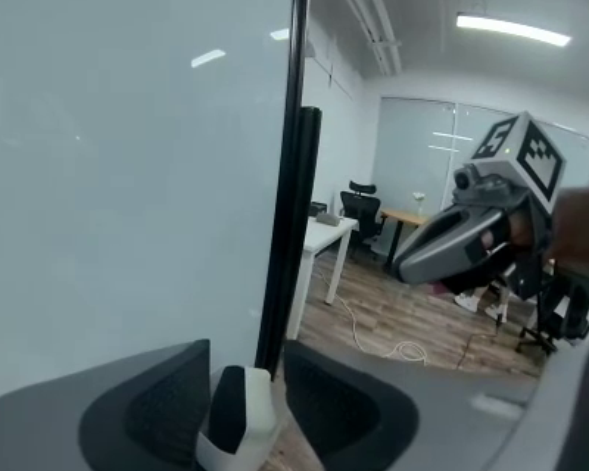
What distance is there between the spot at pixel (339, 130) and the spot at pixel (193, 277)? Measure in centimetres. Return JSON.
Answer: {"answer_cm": 284.8}
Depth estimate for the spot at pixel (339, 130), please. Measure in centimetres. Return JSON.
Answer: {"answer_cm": 257.9}
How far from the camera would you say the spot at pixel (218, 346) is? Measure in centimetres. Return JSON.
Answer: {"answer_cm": 15.4}
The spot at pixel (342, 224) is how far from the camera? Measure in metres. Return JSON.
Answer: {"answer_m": 1.668}
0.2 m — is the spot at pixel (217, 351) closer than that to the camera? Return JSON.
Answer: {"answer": true}
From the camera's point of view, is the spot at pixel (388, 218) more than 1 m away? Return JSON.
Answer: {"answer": true}
